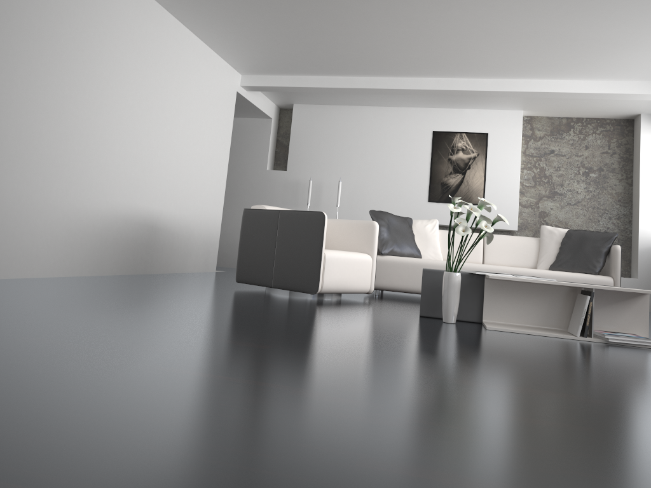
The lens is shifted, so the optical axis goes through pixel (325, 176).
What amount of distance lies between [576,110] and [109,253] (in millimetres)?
5978

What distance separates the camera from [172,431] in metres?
1.07

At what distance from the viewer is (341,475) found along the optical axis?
36.8 inches

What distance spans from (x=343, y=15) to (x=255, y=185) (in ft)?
12.5

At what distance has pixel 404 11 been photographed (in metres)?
4.88

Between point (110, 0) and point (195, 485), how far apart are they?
4399 mm

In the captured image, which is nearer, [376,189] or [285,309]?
[285,309]

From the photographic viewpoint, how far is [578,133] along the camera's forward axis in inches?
301

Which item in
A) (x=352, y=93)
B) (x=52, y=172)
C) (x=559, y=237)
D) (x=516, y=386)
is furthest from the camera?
(x=352, y=93)

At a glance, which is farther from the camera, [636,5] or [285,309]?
[636,5]

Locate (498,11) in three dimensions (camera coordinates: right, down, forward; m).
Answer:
(1.45, -1.40, 4.72)

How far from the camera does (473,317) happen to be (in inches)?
143

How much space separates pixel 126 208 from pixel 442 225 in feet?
14.8

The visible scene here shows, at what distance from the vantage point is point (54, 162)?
401cm

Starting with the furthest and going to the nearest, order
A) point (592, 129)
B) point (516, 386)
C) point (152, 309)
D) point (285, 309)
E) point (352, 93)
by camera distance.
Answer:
point (592, 129)
point (352, 93)
point (285, 309)
point (152, 309)
point (516, 386)

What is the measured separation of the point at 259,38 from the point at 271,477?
17.5ft

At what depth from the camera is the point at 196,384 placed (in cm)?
144

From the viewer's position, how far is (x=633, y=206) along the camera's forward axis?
7.32 metres

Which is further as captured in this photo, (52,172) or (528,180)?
(528,180)

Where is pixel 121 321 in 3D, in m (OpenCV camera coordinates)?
(-0.85, 0.60, 2.33)

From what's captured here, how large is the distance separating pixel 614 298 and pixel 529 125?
4.73 metres

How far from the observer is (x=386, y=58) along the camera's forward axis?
6076mm

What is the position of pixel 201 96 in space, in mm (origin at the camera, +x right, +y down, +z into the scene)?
(-1363, -877, 6138)
